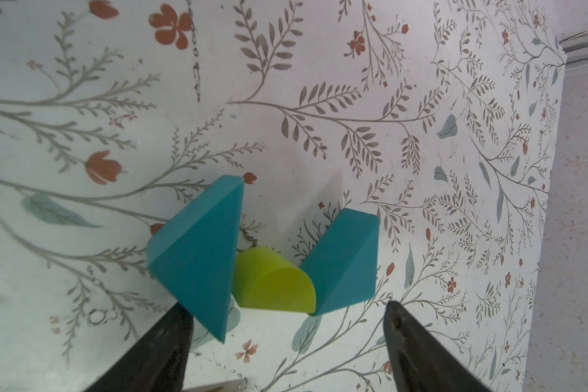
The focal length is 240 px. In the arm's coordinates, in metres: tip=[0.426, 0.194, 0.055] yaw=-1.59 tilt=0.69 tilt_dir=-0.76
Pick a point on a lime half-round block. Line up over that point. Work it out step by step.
Lime half-round block: pixel (273, 285)
Spot straight below the gripper: (284, 310)
Gap right in the image ≈ -0.005 m
Gap up in the image ≈ 0.011 m
Image right, in the arm's axes = (cos(yaw), sin(yaw)) = (cos(-1.59), sin(-1.59)) = (-0.019, -1.000)
Image up, in the arm's axes = (-sin(yaw), cos(yaw)) = (1.000, -0.019)
Move = gap right × image right + gap up × image up = -0.005 × (-0.019, -1.000) + 0.011 × (1.000, -0.019) = (0.011, 0.005) m
Target = tip + move = (0.426, 0.194) + (0.011, 0.005) = (0.437, 0.199) m
Length of the move = √(0.011² + 0.005²) = 0.012 m
Lined up before moving (within 0.02 m)? 0.012 < 0.02, so yes
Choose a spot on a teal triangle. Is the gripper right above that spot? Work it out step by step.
Teal triangle: pixel (338, 266)
Spot straight below the gripper: (284, 310)
Gap right in the image ≈ 0.033 m
Gap up in the image ≈ 0.011 m
Image right, in the arm's axes = (cos(yaw), sin(yaw)) = (cos(-1.59), sin(-1.59)) = (-0.019, -1.000)
Image up, in the arm's axes = (-sin(yaw), cos(yaw)) = (1.000, -0.019)
Move = gap right × image right + gap up × image up = 0.033 × (-0.019, -1.000) + 0.011 × (1.000, -0.019) = (0.010, -0.033) m
Target = tip + move = (0.426, 0.194) + (0.010, -0.033) = (0.436, 0.161) m
Length of the move = √(0.010² + (-0.033)²) = 0.034 m
Lined up (within 0.02 m)? 0.034 ≥ 0.02, so no
